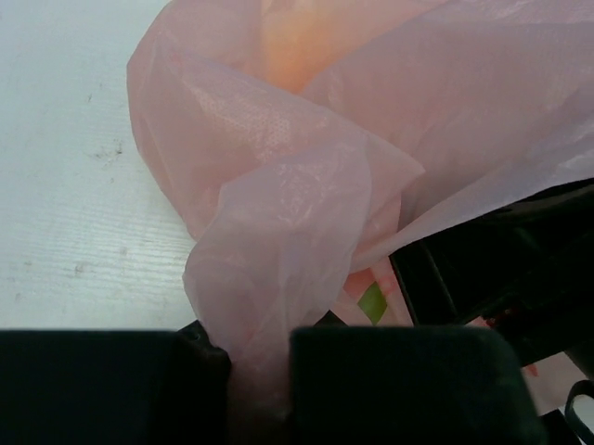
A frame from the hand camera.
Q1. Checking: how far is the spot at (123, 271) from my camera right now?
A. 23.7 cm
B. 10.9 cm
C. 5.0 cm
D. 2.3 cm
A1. A.

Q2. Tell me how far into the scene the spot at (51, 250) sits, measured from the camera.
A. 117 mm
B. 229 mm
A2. B.

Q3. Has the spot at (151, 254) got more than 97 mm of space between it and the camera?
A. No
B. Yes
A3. B.

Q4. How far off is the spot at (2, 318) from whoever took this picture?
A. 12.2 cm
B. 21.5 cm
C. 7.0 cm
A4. B.

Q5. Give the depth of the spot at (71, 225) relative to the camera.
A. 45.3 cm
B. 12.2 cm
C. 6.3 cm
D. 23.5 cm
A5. D.

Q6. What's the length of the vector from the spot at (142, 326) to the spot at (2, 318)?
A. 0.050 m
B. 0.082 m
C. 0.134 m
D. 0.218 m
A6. B.

